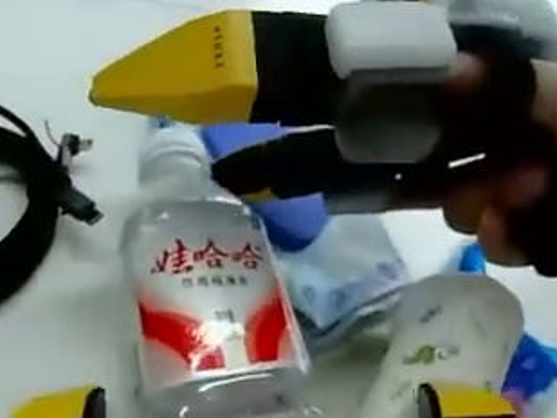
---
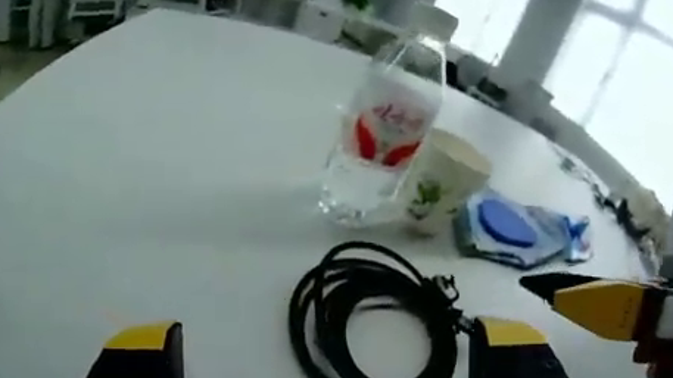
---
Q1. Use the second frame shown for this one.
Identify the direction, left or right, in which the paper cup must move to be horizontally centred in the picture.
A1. Left.

